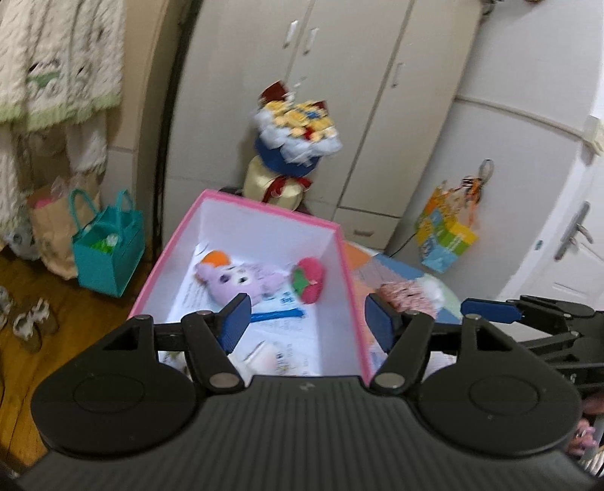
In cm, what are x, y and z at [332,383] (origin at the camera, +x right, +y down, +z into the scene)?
(0.7, 3.6, 6.0)

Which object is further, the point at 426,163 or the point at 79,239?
the point at 426,163

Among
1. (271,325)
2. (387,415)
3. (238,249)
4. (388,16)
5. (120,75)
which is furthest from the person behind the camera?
(388,16)

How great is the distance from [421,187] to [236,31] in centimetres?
99.5

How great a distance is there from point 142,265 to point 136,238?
0.237 m

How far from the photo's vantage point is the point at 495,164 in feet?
2.611

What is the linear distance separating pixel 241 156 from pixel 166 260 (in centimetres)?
77.5

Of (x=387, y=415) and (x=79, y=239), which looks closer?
(x=387, y=415)

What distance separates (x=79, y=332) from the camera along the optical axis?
0.769 m

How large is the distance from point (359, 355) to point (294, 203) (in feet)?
2.248

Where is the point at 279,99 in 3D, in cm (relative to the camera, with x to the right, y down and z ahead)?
(-7.3, -38.0, 74.1)

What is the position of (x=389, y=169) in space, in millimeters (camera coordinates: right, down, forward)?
(355, -262, 1124)

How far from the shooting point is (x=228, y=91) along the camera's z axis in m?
0.831

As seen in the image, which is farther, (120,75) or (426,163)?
(426,163)

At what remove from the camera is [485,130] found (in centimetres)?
85.2

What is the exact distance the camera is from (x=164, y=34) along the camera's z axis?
30.19 inches

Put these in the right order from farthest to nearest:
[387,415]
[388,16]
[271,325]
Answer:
[388,16] > [271,325] > [387,415]

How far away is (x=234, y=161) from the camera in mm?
972

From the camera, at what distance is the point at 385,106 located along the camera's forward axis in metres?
0.965

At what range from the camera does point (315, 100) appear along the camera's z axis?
909mm

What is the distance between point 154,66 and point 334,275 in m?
1.021

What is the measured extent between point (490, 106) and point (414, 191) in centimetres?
53.4

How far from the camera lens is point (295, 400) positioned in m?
0.053
